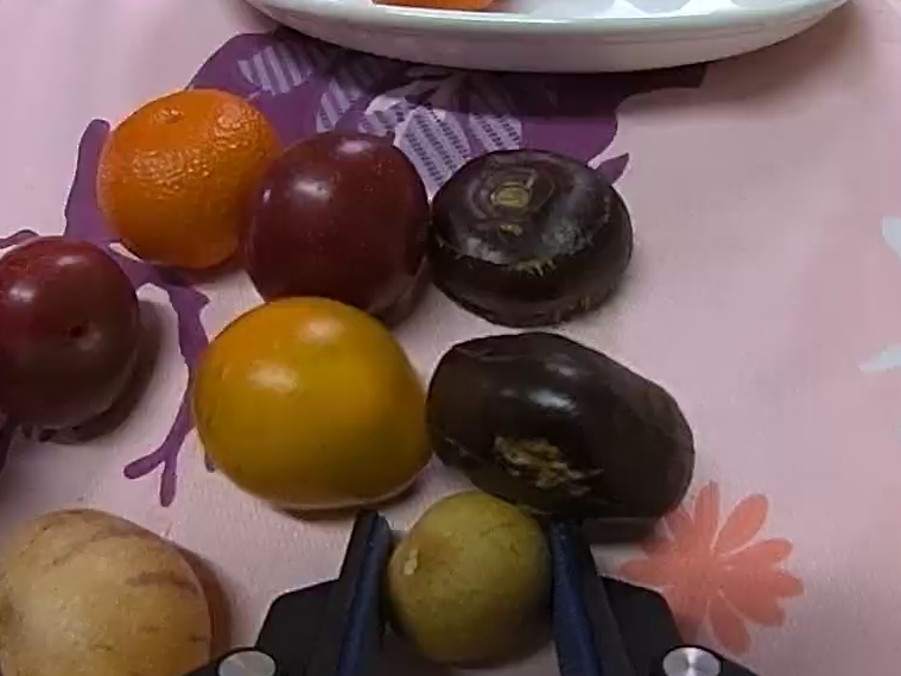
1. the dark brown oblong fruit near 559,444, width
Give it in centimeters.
about 2.6cm
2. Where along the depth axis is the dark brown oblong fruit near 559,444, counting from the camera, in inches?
about 4.1in
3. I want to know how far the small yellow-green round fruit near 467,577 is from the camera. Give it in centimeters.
about 10.4cm
